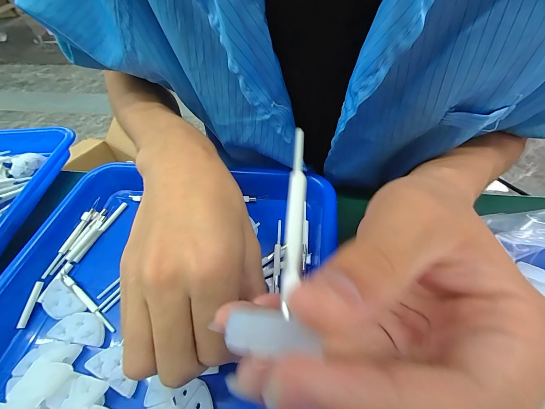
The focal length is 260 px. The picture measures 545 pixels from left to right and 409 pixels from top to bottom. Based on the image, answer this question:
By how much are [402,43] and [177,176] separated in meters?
0.139

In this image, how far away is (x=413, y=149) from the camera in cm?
20.1

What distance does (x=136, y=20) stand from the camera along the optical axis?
0.602 ft

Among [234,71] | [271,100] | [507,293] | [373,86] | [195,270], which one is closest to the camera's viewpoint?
[507,293]

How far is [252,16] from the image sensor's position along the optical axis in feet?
0.464

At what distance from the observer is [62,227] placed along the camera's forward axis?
0.750 ft

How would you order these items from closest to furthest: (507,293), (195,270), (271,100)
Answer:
(507,293) < (195,270) < (271,100)

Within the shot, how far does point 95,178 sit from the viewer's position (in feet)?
0.843

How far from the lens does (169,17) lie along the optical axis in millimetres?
169

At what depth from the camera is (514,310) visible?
2.94 inches

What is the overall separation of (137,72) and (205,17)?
8.4 cm

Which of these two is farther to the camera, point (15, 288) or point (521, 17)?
point (15, 288)

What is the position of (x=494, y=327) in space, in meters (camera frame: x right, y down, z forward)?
(0.062, 0.034, 0.072)

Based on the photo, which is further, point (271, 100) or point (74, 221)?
point (74, 221)

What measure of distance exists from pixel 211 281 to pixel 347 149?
0.503 ft

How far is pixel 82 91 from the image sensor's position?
178.0 centimetres

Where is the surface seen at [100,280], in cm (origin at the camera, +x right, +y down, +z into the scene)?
(-14.4, 6.4, 21.4)

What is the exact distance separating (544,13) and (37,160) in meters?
0.444

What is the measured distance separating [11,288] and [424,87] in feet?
1.048

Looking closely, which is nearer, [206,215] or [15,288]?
[206,215]

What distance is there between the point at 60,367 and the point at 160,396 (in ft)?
0.215

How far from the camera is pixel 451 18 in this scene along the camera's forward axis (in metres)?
0.134

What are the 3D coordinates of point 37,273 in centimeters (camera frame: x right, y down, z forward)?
(-18.8, 5.6, 20.5)
